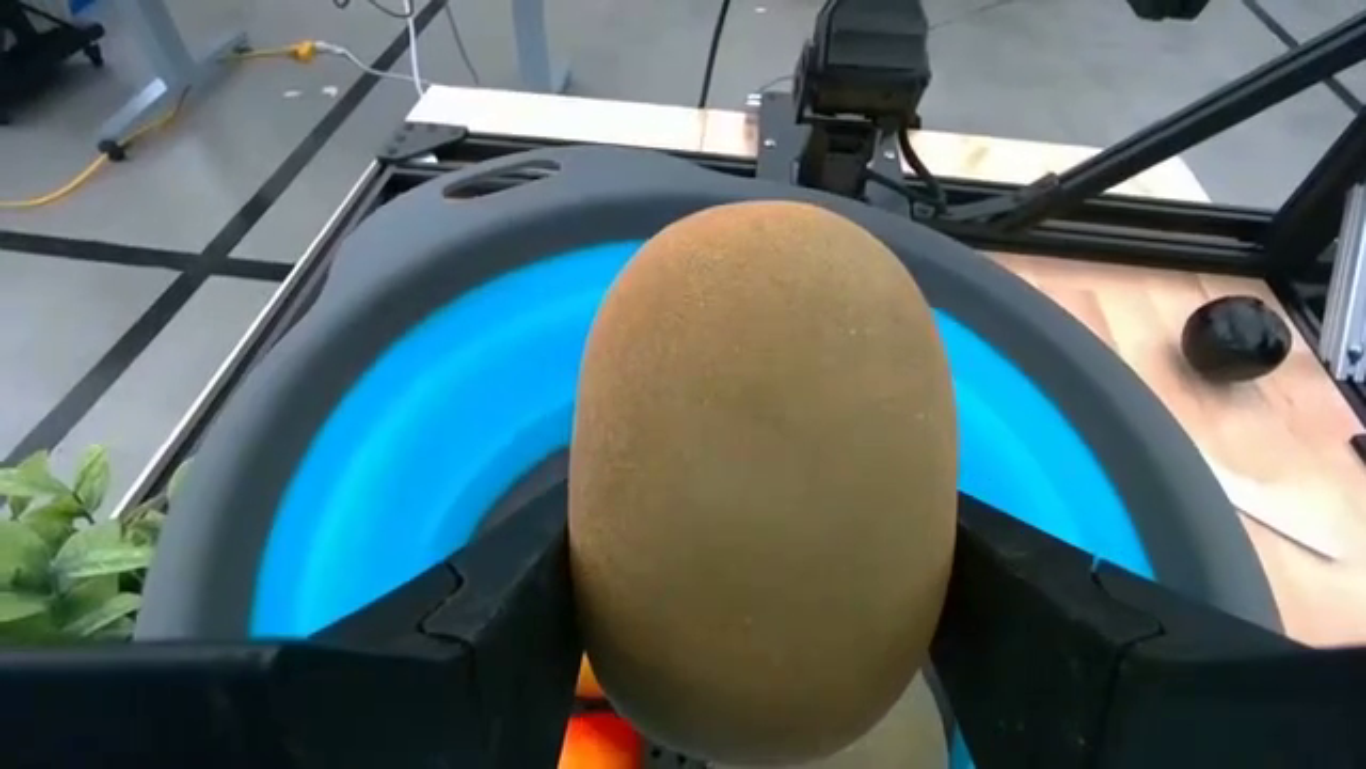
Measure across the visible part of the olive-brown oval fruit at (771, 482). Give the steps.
Actual span: about 4.2 cm
Edges: (568, 482), (955, 482)
Span in the image = 955 - 568 = 387 px
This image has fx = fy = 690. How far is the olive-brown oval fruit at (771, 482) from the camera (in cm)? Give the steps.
Depth = focal length * actual span / span in the image = 690 * 4.2 / 387 = 7.5 cm
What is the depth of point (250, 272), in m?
1.75
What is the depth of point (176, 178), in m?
1.99
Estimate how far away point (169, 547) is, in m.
0.12
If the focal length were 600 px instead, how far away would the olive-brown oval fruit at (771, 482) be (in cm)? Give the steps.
Depth = focal length * actual span / span in the image = 600 * 4.2 / 387 = 6.5 cm
